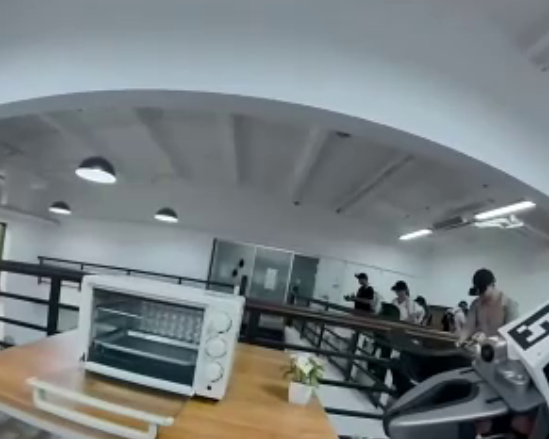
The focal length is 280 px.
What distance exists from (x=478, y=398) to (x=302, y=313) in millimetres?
1354

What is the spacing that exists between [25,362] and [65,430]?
0.322m

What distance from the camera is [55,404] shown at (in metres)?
0.377

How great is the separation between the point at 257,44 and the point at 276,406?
79.59 inches

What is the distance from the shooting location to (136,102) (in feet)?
6.033

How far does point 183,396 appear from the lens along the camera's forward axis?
60.0 cm

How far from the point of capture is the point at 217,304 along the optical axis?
0.643 metres

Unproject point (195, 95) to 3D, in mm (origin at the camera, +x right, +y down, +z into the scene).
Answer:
(-466, -796, 1765)

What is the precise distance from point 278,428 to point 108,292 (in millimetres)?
588

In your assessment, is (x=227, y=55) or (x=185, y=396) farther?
(x=227, y=55)

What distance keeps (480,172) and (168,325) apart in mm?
2278

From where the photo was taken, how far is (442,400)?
0.230 m

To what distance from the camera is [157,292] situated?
645 mm

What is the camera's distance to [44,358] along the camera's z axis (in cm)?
59.4

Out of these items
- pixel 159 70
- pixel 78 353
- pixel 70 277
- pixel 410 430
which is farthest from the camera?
pixel 159 70

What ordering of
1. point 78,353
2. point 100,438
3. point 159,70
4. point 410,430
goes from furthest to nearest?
point 159,70 > point 78,353 > point 100,438 > point 410,430

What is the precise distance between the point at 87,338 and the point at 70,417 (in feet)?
0.907

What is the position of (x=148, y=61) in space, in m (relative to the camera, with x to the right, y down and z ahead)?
(-0.775, -1.087, 1.758)

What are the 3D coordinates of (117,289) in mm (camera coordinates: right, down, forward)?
(-400, 163, 643)

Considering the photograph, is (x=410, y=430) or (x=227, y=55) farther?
(x=227, y=55)

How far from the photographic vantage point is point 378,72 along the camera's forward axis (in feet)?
6.125

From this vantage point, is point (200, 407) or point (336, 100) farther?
point (336, 100)

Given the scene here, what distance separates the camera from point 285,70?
1.803 m
